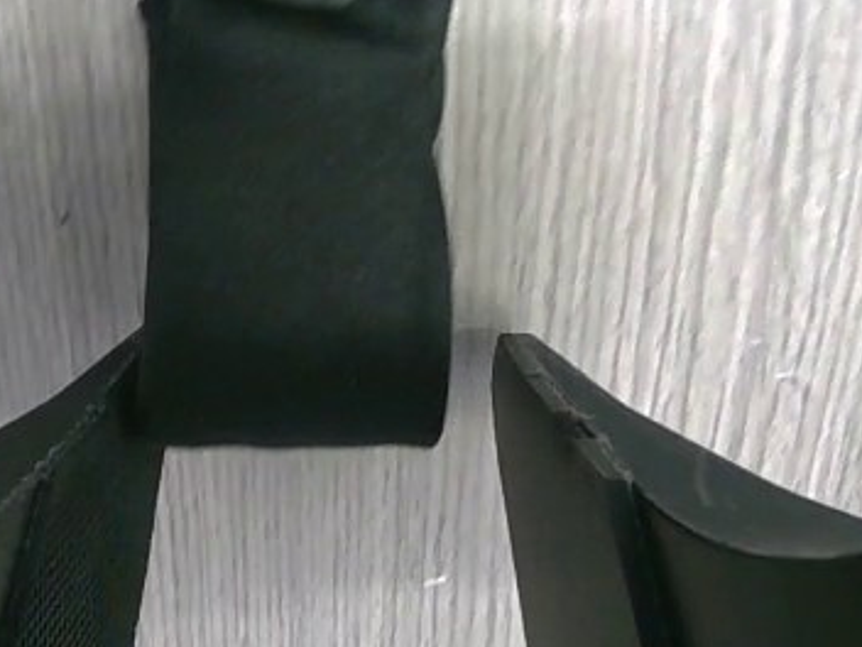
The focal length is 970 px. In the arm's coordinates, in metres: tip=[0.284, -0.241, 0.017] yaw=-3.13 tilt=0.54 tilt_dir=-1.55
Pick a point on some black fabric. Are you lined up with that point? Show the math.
Black fabric: pixel (297, 312)
Where the gripper would land: (340, 348)
Error right in the image ≈ -0.005 m
Error up in the image ≈ 0.015 m
Image right, in the arm's axes = (cos(yaw), sin(yaw)) = (cos(-3.13), sin(-3.13)) = (-1.000, -0.012)
Image up, in the arm's axes = (-sin(yaw), cos(yaw)) = (0.012, -1.000)
Move = error right · image right + error up · image up = -0.005 · (-1.000, -0.012) + 0.015 · (0.012, -1.000) = (0.005, -0.015) m
New position = tip + move = (0.284, -0.241) + (0.005, -0.015) = (0.289, -0.256) m
Length of the move = √(0.005² + (-0.015)²) = 0.016 m
Lined up (within 0.02 m)? 0.016 < 0.02, so yes
